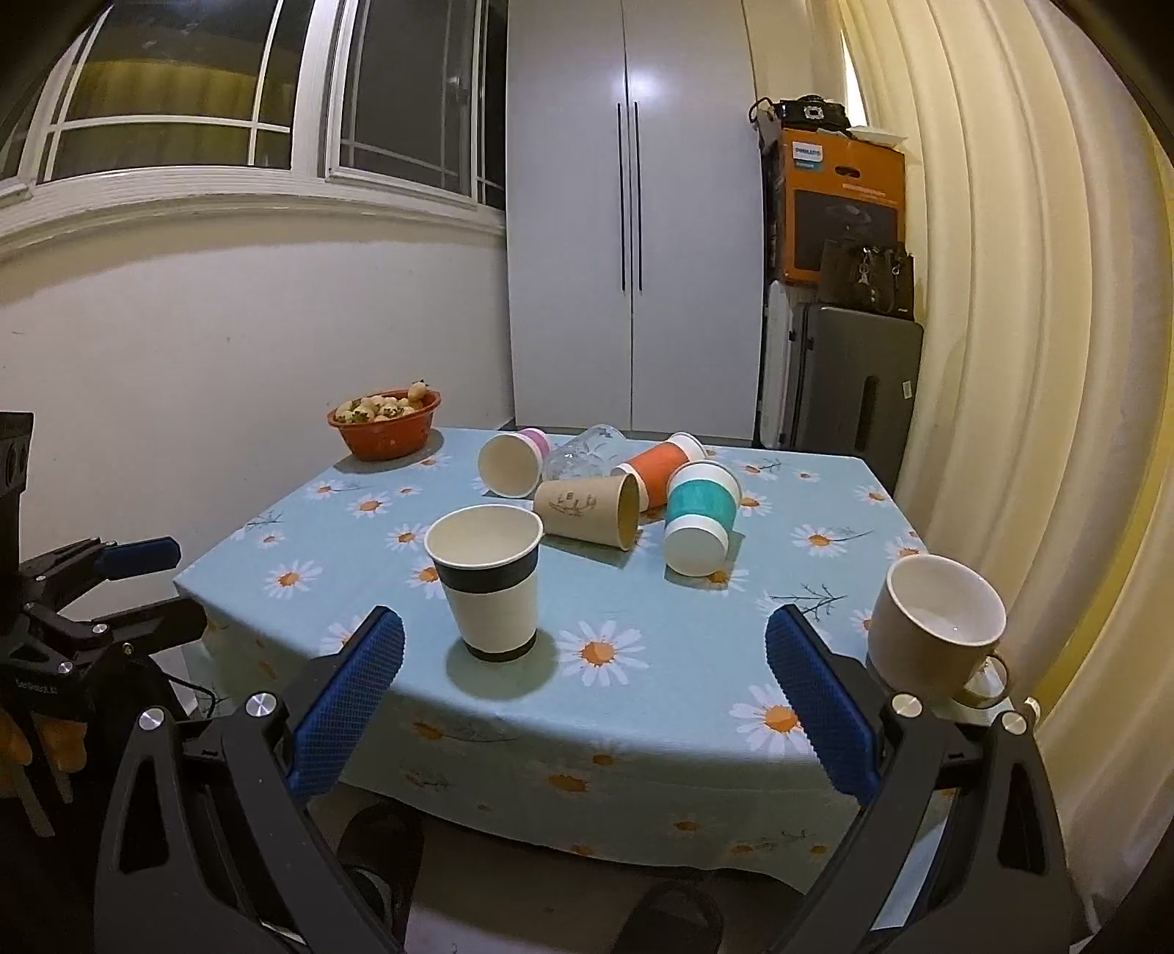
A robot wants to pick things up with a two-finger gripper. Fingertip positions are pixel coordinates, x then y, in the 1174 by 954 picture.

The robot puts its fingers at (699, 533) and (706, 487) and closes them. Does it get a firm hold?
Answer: No

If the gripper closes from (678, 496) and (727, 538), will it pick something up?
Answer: No

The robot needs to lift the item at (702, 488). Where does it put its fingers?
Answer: [[656, 509], [745, 521]]

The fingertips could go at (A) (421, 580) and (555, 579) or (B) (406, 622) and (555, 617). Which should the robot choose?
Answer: A

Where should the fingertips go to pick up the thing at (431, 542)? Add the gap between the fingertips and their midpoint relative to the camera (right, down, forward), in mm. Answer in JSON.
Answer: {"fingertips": [[423, 580], [555, 560]], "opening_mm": 90, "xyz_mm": [-61, 55, 290]}

